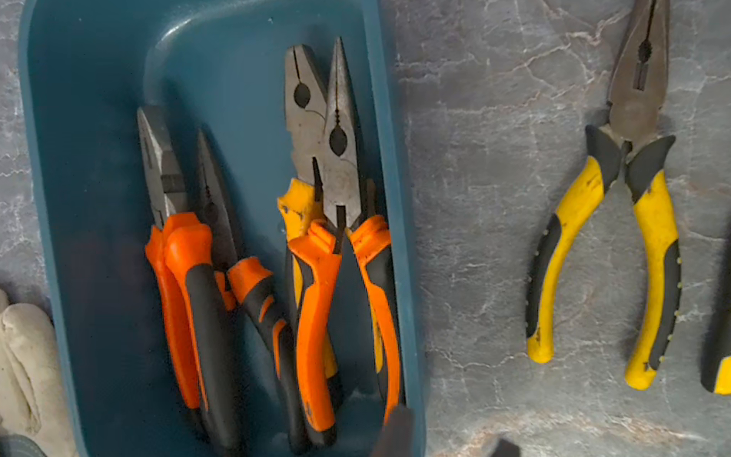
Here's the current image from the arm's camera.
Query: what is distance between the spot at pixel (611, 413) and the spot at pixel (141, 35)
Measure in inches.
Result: 11.1 in
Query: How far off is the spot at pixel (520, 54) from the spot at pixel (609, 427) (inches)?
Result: 6.3 in
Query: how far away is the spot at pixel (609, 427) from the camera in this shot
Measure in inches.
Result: 8.8 in
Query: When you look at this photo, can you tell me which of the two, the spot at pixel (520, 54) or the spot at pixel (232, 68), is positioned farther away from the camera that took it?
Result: The spot at pixel (232, 68)
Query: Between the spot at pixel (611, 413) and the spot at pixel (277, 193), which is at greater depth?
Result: The spot at pixel (277, 193)
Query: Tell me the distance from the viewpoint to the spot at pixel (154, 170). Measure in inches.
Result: 10.4 in
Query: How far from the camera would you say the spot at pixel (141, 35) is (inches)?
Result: 10.7 in
